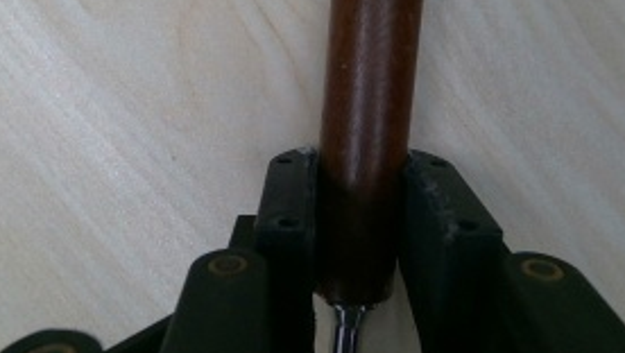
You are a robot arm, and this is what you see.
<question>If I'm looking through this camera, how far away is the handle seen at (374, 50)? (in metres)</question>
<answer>0.078</answer>
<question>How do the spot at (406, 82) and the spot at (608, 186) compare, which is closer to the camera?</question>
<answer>spot at (406, 82)</answer>
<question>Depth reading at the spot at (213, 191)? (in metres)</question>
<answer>0.113</answer>
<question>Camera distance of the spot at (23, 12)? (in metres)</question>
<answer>0.106</answer>
